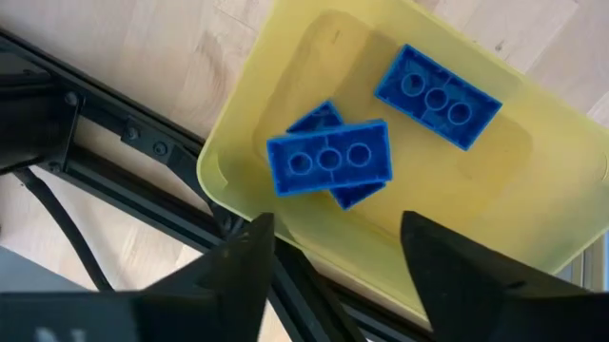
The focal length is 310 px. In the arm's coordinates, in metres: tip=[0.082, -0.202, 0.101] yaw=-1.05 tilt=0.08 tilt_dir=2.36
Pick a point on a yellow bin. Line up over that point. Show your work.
Yellow bin: pixel (560, 237)
Spot straight below the gripper: (334, 141)
Error right in the image ≈ 0.145 m
Error up in the image ≈ -0.052 m
Image right, in the arm's axes = (cos(yaw), sin(yaw)) = (cos(-1.05), sin(-1.05)) = (0.498, -0.867)
Image up, in the arm's axes = (-sin(yaw), cos(yaw)) = (0.867, 0.498)
Move = error right * image right + error up * image up = 0.145 * (0.498, -0.867) + (-0.052) * (0.867, 0.498) = (0.027, -0.152) m
Goal = tip + move = (0.082, -0.202) + (0.027, -0.152) = (0.109, -0.354) m
Distance to move = sqrt(0.027^2 + (-0.152)^2) = 0.154 m
Lined up to begin with (within 0.02 m)? 0.154 >= 0.02, so no
